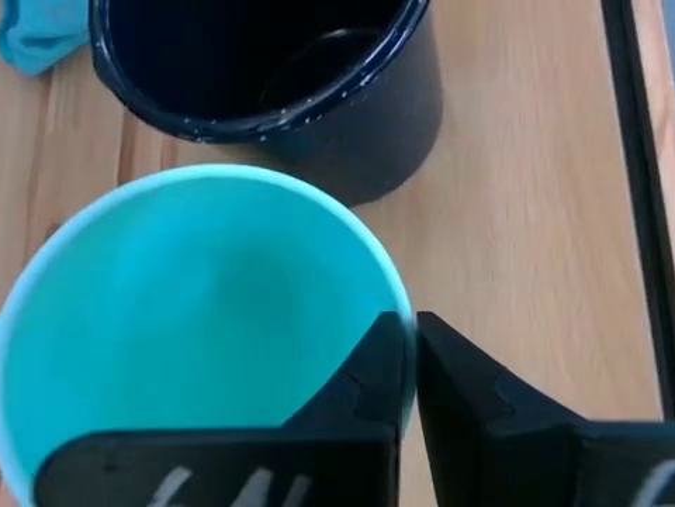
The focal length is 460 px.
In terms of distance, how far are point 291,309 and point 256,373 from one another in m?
0.023

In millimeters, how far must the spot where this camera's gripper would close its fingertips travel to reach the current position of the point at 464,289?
73

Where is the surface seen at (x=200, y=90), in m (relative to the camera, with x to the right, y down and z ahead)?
(-0.048, -0.058, 0.164)

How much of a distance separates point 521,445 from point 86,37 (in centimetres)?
53.0

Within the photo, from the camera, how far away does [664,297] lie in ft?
0.887

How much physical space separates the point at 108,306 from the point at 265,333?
0.048 metres

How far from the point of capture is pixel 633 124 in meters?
0.299

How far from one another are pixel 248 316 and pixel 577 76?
15.6 cm

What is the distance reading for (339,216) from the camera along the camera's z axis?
0.101 metres

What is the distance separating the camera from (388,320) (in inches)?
3.80

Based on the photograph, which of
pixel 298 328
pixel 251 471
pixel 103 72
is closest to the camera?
pixel 251 471

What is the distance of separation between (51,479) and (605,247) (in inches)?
6.90

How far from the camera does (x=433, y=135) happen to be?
0.593 feet

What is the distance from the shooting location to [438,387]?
77 mm

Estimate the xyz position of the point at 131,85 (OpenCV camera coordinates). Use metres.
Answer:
(-0.055, -0.045, 0.126)

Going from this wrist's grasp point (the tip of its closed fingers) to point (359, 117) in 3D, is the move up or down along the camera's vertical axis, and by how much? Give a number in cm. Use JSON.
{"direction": "up", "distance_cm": 5.4}

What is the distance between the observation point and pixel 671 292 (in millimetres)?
267

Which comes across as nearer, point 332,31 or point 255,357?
point 255,357

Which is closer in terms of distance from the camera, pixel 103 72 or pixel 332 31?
pixel 103 72

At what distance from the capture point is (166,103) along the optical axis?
131mm

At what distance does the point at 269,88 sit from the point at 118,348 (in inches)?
5.45

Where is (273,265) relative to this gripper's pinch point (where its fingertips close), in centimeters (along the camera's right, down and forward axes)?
(-3.7, -1.5, 3.0)

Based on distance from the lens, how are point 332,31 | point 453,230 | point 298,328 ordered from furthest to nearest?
point 332,31, point 453,230, point 298,328

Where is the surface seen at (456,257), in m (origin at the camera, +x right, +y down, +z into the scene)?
(0.047, 0.001, 0.177)

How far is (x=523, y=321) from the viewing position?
16.6 cm

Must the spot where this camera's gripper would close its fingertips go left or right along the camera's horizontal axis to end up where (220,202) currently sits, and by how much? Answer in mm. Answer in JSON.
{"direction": "left", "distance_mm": 46}

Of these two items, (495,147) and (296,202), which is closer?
(296,202)
